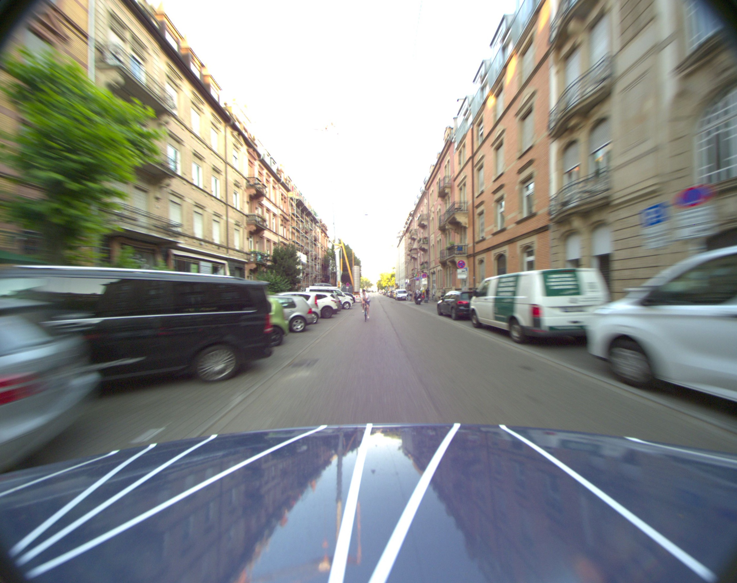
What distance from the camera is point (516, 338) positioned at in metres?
6.94

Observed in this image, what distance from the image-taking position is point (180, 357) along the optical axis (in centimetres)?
406

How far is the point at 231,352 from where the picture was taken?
15.0 ft

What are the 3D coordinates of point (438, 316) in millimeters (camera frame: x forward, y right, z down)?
(15229, 4007, 1330)

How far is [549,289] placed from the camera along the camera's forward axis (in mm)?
6072

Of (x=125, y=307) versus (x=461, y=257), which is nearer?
(x=125, y=307)

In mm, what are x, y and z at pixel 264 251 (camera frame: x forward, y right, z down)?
(28927, -11814, -4752)

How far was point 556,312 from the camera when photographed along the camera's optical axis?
5.98m

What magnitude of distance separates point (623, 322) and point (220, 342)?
666cm

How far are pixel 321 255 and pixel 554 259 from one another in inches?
2036

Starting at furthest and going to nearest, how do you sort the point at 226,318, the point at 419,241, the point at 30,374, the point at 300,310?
the point at 419,241 > the point at 300,310 > the point at 226,318 > the point at 30,374

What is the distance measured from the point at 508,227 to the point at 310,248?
126 feet

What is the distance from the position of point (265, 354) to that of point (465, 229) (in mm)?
20772

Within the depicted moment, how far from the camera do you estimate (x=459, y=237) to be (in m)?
23.0

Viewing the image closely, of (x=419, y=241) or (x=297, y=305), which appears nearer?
(x=297, y=305)

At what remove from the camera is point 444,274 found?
27.8 m

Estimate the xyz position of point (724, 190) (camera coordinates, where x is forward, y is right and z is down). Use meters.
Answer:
(5.59, 7.65, -2.24)

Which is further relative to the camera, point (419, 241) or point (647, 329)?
point (419, 241)

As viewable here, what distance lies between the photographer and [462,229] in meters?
22.8

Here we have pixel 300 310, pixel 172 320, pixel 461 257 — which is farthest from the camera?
pixel 461 257

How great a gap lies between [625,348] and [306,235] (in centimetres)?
4317

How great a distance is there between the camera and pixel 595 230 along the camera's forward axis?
9.10m

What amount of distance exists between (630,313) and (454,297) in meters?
9.15
